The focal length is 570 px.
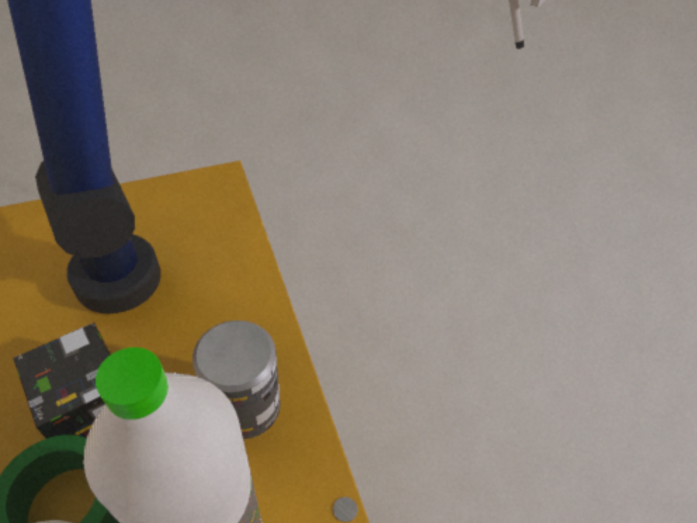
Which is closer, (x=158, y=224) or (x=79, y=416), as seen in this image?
(x=79, y=416)

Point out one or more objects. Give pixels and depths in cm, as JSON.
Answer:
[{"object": "box", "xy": [63, 381], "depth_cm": 50.7}, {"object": "coin", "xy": [344, 509], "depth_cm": 51.5}, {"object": "can", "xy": [242, 371], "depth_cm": 48.1}]

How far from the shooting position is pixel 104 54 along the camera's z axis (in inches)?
85.03

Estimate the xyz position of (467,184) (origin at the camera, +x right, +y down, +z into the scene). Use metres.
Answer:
(0.364, -0.234, 1.783)

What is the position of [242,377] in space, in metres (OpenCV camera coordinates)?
(-0.091, 0.100, 0.477)

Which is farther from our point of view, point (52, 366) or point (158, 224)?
point (158, 224)

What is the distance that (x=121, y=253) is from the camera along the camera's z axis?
0.61 metres

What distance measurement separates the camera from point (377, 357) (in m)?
1.36

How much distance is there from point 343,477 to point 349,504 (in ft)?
0.09

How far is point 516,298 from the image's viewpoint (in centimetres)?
150.6

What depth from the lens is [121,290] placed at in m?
0.62

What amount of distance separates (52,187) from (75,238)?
0.05 m

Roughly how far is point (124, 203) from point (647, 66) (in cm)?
228.8

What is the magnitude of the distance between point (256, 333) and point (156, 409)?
0.25m

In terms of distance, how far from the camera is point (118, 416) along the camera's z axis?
0.837ft

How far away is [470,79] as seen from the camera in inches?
84.92

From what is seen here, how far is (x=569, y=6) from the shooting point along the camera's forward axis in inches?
100.47
